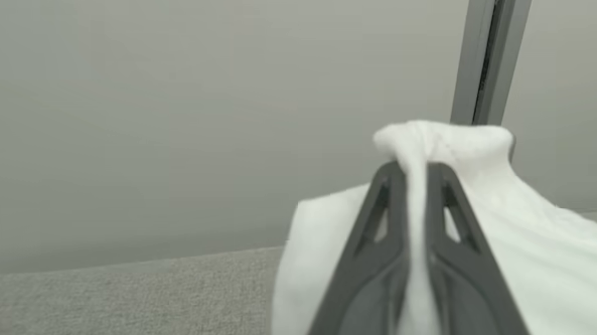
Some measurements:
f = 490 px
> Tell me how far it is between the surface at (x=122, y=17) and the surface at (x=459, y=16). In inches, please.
Around 12.7 inches
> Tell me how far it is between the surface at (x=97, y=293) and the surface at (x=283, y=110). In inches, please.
Around 13.0 inches
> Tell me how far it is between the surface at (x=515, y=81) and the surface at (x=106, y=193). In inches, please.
Around 19.0 inches
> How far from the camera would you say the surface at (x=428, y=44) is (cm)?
Around 50.8 centimeters
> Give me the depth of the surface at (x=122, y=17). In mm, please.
Around 493 millimeters
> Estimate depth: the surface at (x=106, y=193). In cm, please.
Around 61.4 centimeters
